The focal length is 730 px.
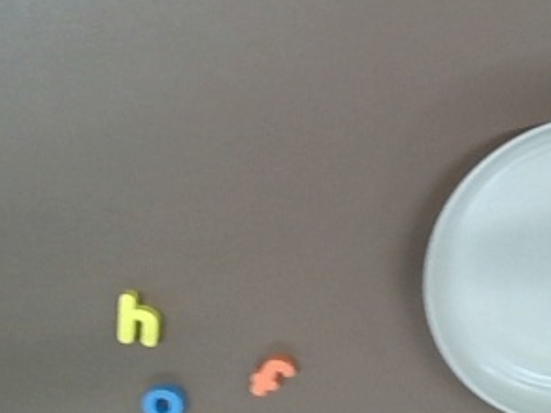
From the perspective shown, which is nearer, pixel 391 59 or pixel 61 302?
pixel 391 59

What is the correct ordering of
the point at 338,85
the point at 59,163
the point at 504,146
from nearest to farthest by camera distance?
the point at 504,146 < the point at 338,85 < the point at 59,163

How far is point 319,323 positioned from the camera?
462mm

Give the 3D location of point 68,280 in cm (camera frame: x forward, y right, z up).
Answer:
(47.7, -12.4, -4.5)

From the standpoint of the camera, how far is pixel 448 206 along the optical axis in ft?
1.318

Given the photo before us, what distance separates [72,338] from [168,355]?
61 mm

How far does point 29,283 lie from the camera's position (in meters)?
0.481

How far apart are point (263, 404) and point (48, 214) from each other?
17.9 centimetres

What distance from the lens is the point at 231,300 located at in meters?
0.466

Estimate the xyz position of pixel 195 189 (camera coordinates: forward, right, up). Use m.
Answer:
(0.448, -0.046, 0.010)

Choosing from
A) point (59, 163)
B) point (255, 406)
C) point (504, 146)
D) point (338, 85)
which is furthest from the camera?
point (255, 406)

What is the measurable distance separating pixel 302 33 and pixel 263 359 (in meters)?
0.206

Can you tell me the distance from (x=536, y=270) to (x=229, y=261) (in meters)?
0.188

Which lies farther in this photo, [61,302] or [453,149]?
[61,302]

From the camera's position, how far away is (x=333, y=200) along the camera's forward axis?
1.436 ft

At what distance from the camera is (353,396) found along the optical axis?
474 millimetres

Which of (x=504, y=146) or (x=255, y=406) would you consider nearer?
(x=504, y=146)

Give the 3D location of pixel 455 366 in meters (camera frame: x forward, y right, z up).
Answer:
(0.429, 0.108, -0.097)

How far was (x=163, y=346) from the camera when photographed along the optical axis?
1.581ft

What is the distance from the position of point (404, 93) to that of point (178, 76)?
0.129 metres

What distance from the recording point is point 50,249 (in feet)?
1.551

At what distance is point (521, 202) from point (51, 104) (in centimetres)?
27.9

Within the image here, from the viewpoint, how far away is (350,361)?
0.467 meters
